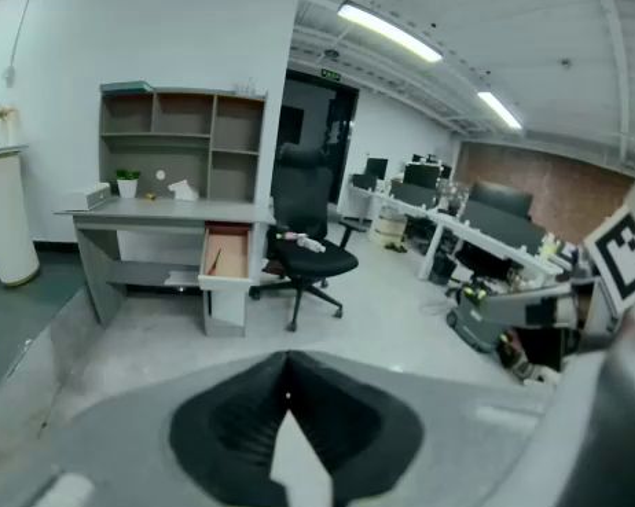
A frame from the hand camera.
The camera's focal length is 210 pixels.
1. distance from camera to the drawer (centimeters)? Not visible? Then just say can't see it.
It's about 88 cm away.
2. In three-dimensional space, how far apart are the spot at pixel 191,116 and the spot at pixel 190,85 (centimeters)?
I'd say 17 cm.
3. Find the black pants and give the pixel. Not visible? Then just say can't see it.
can't see it
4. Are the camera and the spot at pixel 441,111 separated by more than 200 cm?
yes
